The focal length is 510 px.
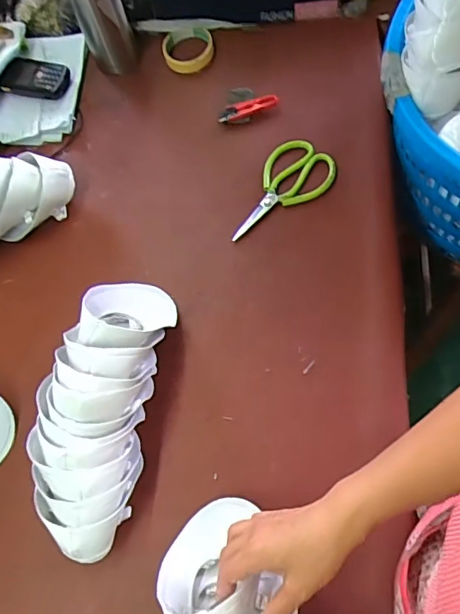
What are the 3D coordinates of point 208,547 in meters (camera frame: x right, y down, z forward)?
(-0.023, 0.266, 0.554)

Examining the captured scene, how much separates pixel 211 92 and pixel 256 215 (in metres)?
0.25

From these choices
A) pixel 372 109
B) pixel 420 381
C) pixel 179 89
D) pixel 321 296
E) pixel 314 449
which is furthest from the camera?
pixel 420 381

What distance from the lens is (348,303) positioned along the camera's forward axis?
700mm

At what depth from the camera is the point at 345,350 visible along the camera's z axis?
669mm

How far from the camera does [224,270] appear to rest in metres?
0.72

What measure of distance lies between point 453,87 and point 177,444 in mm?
568

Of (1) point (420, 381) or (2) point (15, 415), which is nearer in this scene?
(2) point (15, 415)

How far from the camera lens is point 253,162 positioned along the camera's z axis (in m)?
0.80

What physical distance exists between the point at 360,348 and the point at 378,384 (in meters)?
0.05

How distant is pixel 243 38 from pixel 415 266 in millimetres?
606

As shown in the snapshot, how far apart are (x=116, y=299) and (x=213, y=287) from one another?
0.445ft

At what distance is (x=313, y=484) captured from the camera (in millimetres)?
598

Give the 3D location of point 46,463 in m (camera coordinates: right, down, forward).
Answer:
(-0.201, 0.171, 0.549)

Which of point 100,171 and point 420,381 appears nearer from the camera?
point 100,171

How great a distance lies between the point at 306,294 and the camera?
0.71m

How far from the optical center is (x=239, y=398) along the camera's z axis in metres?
0.65

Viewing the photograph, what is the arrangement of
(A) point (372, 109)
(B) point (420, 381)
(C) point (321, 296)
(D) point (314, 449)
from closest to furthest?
(D) point (314, 449) < (C) point (321, 296) < (A) point (372, 109) < (B) point (420, 381)

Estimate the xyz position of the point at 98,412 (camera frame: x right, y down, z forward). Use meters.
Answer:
(-0.149, 0.120, 0.567)

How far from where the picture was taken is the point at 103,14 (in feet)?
2.70

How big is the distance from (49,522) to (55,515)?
0.49 inches

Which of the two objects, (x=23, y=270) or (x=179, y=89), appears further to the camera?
(x=179, y=89)

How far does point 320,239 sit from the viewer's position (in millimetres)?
736
